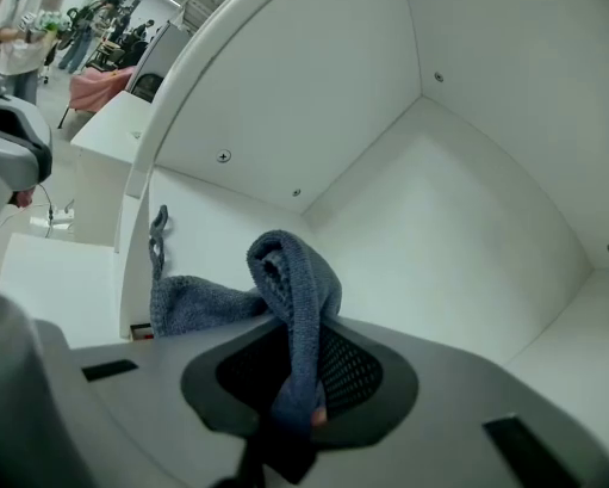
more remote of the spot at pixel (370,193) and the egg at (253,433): Egg not found
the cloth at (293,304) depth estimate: 8.7 cm
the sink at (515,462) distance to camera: Sink not visible
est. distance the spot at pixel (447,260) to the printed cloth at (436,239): Not found
